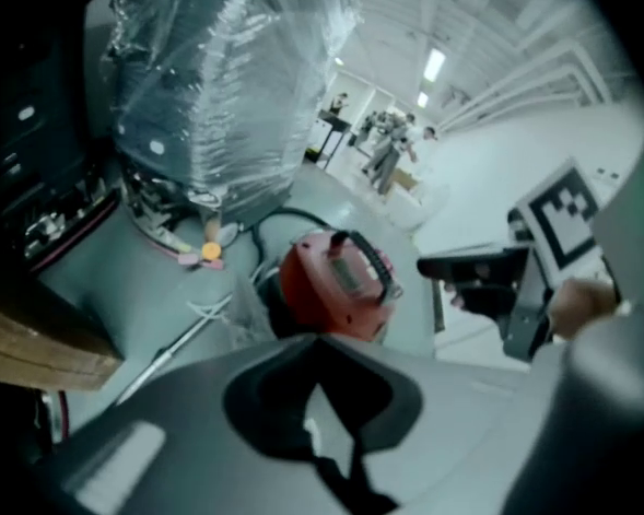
Q: I need to know if the spot at pixel <231, 170> is closer than 200 millimetres to the camera.
A: no
Q: The spot at pixel <203, 179> and the spot at pixel <416, 225>: which is further from the camera? Reply in plain English.
A: The spot at pixel <416, 225> sits farther back.
Q: How far is the spot at pixel <401, 145> from where the picture was taken? Reply in plain English.
A: 2381 millimetres or so.
Q: Distance of the spot at pixel <243, 129> from the lens? Reply in plain English.
A: About 318 millimetres from the camera.
Q: Can you tell how far the spot at pixel <447, 354> is from the camera? Reply in plain English.
A: Looks like 732 millimetres.
